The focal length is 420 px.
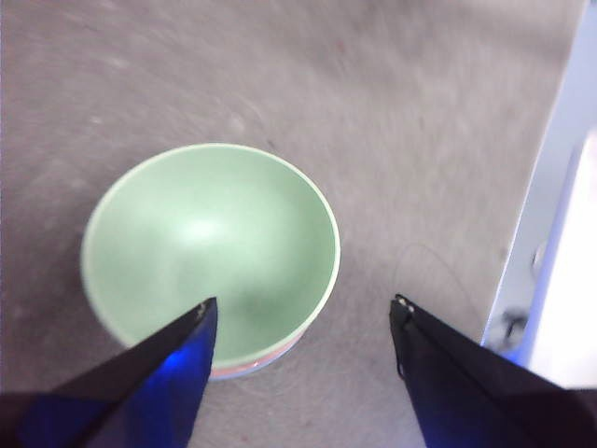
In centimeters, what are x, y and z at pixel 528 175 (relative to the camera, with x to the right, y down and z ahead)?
(22.6, -5.0, 43.3)

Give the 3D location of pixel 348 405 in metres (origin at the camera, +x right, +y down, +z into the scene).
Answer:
(0.007, 0.030, 0.072)

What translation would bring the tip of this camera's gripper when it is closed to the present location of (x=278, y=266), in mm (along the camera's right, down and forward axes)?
(-22, 6, 203)

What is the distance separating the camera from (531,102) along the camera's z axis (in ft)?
1.559

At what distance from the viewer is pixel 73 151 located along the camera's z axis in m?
0.398

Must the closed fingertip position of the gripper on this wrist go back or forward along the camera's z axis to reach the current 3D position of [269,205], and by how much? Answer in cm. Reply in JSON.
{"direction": "forward", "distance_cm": 18.9}

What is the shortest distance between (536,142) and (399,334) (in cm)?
42.8

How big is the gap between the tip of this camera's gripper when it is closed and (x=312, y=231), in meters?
0.160

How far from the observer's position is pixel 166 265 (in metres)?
0.335

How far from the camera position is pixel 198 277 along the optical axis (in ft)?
1.142

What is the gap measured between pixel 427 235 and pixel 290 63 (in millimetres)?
239

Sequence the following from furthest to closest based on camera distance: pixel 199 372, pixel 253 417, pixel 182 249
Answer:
1. pixel 182 249
2. pixel 199 372
3. pixel 253 417

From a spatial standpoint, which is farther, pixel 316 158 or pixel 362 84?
pixel 362 84

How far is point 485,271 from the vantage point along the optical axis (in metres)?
0.384

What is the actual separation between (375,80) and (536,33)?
22.6 cm

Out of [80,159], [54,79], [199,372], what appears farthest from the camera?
[54,79]

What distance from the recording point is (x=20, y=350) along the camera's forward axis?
0.326 metres

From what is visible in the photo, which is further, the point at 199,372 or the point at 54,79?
the point at 54,79

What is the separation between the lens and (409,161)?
1.406 ft

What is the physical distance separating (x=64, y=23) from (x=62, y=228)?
9.59 inches

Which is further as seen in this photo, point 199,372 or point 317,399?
point 317,399

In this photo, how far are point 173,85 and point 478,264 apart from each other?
348 mm

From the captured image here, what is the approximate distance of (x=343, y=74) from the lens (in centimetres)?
46.8

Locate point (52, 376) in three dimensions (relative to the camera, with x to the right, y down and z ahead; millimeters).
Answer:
(-191, 115, 321)

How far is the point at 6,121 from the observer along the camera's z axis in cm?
40.4

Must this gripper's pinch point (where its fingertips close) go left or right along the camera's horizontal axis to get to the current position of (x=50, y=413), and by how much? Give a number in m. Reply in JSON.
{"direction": "left", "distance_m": 0.032}

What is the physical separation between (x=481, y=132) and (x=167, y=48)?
1.142ft
